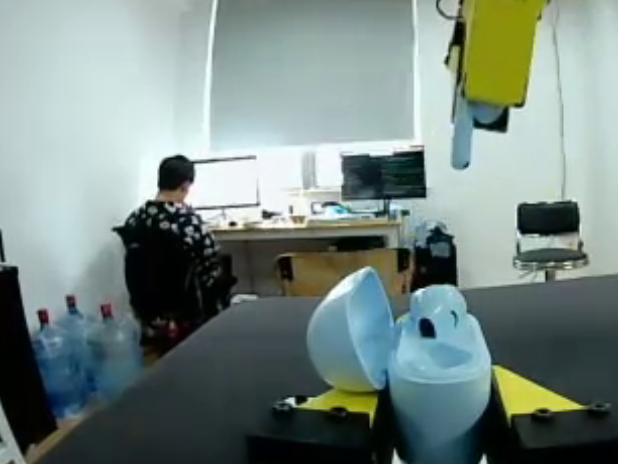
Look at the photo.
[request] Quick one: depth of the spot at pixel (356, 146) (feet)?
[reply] 9.3 ft
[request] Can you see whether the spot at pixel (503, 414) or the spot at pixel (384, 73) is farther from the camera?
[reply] The spot at pixel (384, 73)
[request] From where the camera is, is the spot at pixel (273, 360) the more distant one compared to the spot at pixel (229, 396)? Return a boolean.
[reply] True
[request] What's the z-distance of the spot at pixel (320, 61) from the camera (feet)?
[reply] 9.4 ft
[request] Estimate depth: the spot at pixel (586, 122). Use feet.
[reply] 8.0 ft
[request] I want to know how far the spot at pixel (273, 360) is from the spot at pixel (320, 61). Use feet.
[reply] 9.0 ft
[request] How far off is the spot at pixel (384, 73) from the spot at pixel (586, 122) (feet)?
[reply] 4.9 ft
